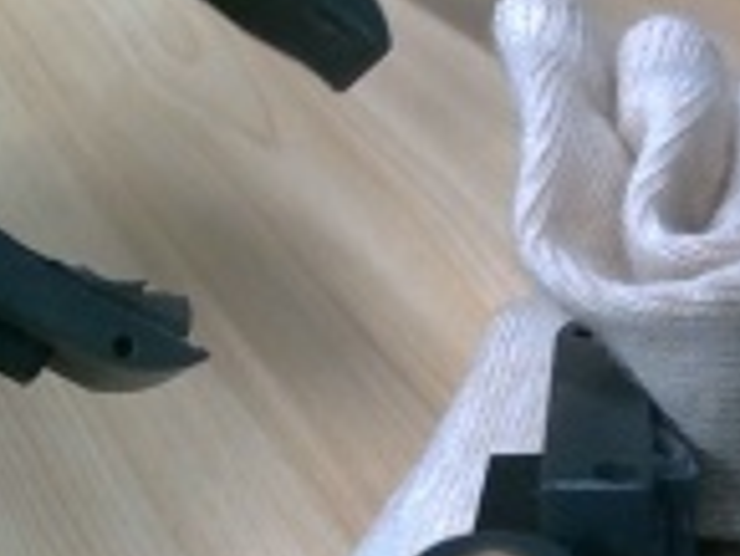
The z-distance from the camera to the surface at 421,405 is 9in.
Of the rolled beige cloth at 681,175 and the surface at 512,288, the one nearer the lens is the rolled beige cloth at 681,175.
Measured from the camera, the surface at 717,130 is 3in away.
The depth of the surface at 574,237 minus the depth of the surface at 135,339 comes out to -3in.
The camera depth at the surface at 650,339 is 3in.
